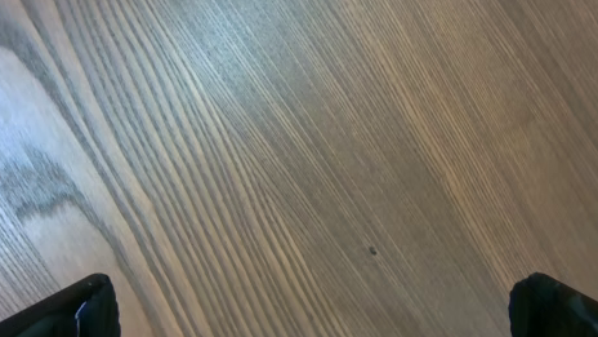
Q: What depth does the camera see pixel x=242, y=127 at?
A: 31.0 cm
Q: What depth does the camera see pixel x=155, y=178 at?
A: 30.3 cm
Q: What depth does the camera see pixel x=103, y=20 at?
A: 30.2 cm
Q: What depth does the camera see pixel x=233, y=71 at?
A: 31.0 cm
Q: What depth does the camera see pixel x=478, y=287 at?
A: 32.5 cm
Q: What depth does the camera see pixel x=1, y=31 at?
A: 29.5 cm
